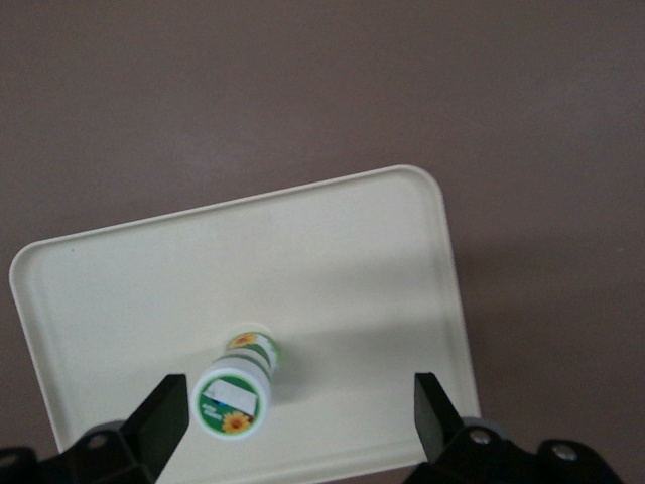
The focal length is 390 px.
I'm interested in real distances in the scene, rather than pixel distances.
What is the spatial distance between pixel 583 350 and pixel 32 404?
50.3 centimetres

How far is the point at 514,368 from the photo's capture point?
1.147 feet

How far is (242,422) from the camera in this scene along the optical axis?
0.824 ft

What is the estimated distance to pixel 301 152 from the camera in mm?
332

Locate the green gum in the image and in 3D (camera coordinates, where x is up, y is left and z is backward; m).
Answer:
(236,388), at (-0.095, 0.059, -0.251)

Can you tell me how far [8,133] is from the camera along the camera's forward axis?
33.1 cm

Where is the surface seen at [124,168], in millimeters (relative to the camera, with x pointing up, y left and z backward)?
(64, 175, -333)

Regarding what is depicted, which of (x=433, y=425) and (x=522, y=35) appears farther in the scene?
(x=522, y=35)

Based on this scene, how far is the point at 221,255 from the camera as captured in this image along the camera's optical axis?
1.109ft

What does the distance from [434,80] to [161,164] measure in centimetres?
24.3

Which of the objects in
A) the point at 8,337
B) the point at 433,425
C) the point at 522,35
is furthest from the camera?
the point at 8,337

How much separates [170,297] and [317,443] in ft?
0.616

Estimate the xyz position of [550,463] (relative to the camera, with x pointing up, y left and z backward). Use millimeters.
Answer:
(-50, -51, -87)

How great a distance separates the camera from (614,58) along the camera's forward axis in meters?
0.323

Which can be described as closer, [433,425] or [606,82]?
[433,425]

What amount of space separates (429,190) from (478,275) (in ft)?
0.287

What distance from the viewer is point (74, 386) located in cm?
34.7

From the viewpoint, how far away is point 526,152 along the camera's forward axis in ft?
1.086
